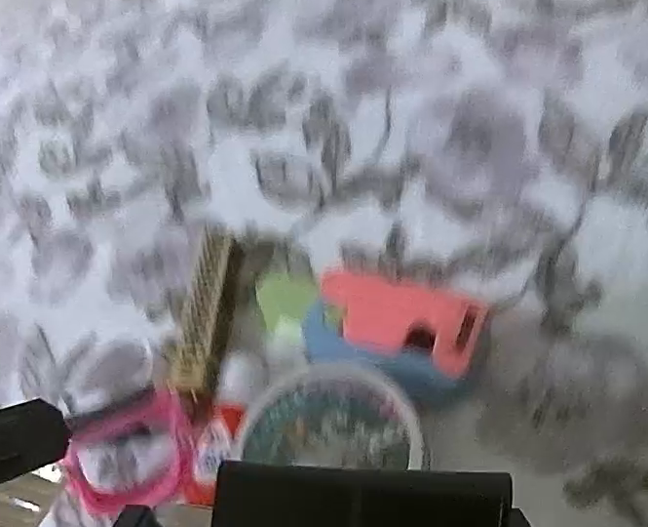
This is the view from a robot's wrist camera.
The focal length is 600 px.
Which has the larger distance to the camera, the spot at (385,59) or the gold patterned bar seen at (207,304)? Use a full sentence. Of the spot at (385,59) and the gold patterned bar seen at (207,304), the one farther from the camera is the spot at (385,59).
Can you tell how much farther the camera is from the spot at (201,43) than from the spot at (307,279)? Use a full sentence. The depth of the spot at (201,43) exceeds that of the spot at (307,279) by 0.150 meters.
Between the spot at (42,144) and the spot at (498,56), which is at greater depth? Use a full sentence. Looking at the spot at (42,144) and the spot at (498,56), the one further back is the spot at (42,144).
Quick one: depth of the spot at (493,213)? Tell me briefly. The spot at (493,213) is at a depth of 0.257 meters.
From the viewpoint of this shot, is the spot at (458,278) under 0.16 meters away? No
